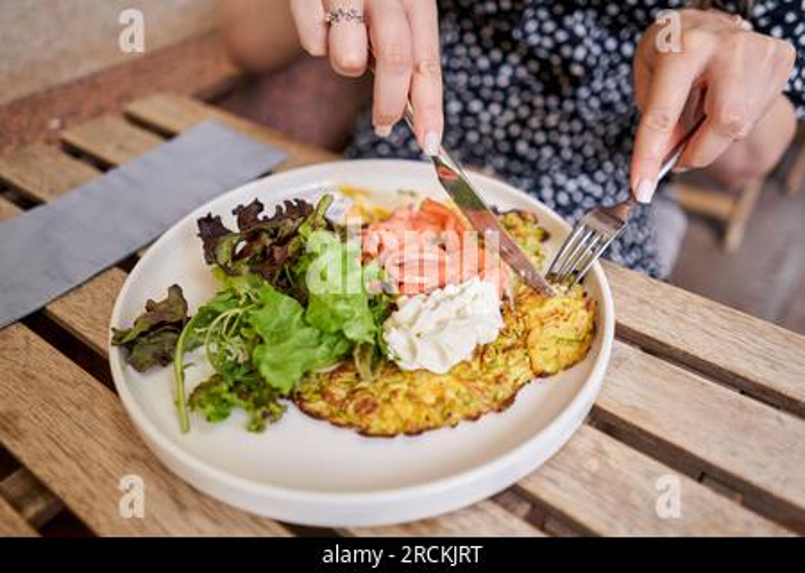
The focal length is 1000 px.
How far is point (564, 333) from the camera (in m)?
0.544
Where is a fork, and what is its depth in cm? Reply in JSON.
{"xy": [603, 228], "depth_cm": 58.2}
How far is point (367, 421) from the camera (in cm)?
50.7
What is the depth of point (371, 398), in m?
0.514
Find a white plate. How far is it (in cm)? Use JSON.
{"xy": [324, 450], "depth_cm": 50.1}
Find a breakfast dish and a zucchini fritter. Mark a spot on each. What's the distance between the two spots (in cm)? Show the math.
Breakfast dish: pixel (321, 432), depth: about 50.9 cm
Zucchini fritter: pixel (469, 380), depth: about 52.6 cm
Difference across the image: about 8.1 cm
Depth difference = 52.6 - 50.9 = 1.7 cm
Straight-line distance = sqrt(difference across the image^2 + depth difference^2) = sqrt(8.1^2 + 1.7^2) = 8.3 cm
